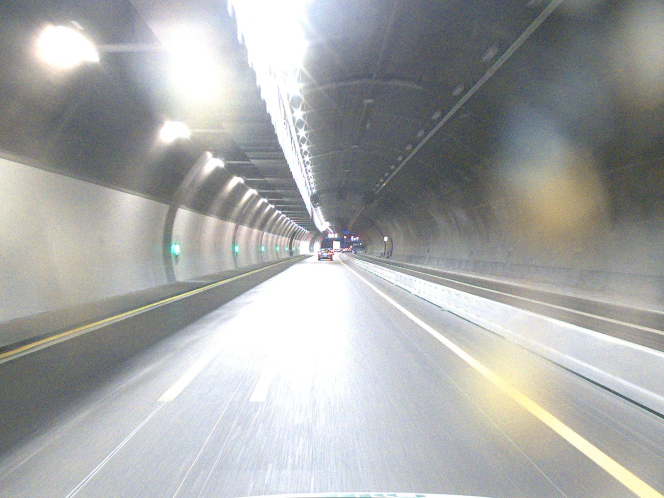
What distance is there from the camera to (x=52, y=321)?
44.8 ft

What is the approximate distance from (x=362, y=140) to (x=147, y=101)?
26436mm

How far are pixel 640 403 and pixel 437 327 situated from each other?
6717 millimetres

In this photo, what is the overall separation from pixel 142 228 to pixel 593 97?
15.2 meters

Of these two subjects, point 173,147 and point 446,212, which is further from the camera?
point 446,212

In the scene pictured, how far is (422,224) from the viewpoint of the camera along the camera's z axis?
68.4m

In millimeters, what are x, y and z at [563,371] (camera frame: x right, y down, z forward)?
(2975, 1494, 8585)

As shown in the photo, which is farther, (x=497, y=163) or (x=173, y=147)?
(x=497, y=163)

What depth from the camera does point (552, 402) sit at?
6.85m

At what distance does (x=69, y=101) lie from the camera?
45.1 feet

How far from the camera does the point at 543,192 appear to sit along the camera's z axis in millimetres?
30184

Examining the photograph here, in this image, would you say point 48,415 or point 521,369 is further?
point 521,369

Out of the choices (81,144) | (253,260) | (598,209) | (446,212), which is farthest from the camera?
(253,260)

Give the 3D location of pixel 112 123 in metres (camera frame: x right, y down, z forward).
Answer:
(-5.41, -2.94, 16.55)

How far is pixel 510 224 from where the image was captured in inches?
1471

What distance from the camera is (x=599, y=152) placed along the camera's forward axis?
22.7m

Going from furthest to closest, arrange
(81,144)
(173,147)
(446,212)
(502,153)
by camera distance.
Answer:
(446,212) → (502,153) → (173,147) → (81,144)

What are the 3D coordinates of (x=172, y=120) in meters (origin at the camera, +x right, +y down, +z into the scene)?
(-4.78, -3.68, 20.11)

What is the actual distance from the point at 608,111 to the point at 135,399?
58.3 feet

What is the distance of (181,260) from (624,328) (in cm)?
2044

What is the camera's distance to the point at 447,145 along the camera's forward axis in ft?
119

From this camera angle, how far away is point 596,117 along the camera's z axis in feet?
69.3

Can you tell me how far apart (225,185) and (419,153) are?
13.7 metres
